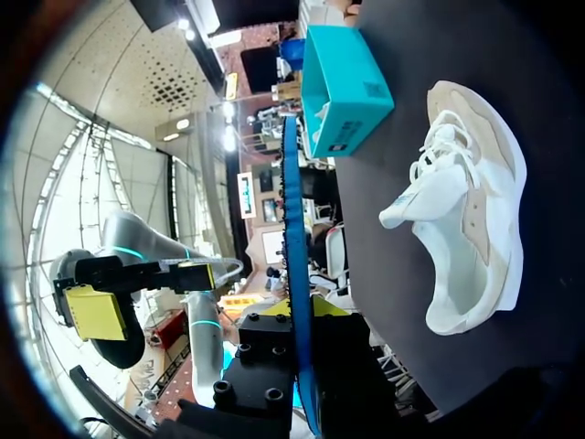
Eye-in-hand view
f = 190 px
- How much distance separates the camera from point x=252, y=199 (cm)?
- 681.7cm.
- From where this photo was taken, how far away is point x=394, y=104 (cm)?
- 31.3cm.
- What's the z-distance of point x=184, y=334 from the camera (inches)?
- 161.3in.
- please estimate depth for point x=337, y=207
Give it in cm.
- 176.7cm.
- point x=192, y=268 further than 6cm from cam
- Yes.
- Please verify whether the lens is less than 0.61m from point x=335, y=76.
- Yes.
